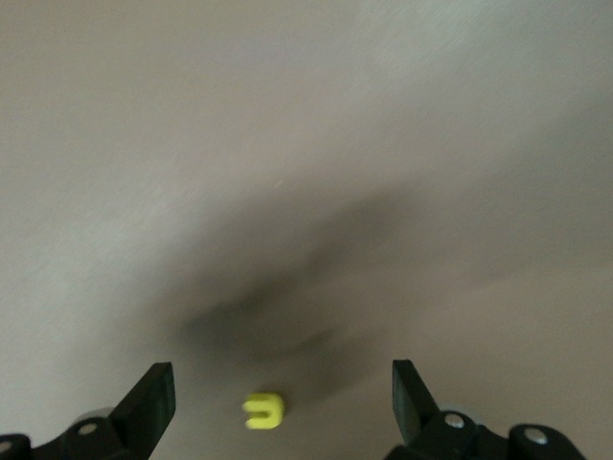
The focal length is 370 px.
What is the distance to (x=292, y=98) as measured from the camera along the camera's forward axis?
0.664 feet

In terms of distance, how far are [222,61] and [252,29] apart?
23 millimetres

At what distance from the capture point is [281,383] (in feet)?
0.83

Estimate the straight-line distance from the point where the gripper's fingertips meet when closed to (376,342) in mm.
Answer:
90

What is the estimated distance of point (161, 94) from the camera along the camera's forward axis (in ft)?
0.69

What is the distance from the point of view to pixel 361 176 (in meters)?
0.21

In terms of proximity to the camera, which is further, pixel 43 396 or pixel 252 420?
pixel 43 396

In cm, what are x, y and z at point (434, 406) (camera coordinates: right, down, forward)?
(3.9, 5.5, 11.5)

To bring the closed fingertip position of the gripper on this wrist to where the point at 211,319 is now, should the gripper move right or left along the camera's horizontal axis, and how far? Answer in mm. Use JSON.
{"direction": "left", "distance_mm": 54}

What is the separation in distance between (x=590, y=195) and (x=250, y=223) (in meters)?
0.19

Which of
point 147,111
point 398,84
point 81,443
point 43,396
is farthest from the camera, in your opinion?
point 43,396

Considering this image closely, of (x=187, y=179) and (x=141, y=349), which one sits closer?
(x=187, y=179)

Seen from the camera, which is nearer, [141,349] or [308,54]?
[308,54]

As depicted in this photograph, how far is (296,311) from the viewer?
236mm

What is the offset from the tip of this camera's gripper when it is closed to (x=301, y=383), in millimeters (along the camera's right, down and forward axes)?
(6, 43, 86)

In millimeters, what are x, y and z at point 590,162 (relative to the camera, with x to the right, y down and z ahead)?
(148, -36, 193)

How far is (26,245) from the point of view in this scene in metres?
0.25

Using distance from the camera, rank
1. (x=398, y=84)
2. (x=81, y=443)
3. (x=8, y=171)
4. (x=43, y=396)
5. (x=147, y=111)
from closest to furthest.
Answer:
(x=81, y=443)
(x=398, y=84)
(x=147, y=111)
(x=8, y=171)
(x=43, y=396)

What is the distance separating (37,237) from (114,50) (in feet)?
0.44

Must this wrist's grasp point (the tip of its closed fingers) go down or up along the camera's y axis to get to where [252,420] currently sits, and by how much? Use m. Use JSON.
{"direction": "down", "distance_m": 0.070}

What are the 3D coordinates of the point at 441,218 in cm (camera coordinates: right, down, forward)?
(7.5, -0.8, 21.0)

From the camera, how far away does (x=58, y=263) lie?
0.25m

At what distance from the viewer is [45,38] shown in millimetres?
210

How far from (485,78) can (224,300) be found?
0.20 metres

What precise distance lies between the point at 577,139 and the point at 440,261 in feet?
0.31

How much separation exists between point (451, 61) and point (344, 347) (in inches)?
6.95

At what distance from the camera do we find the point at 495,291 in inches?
8.55
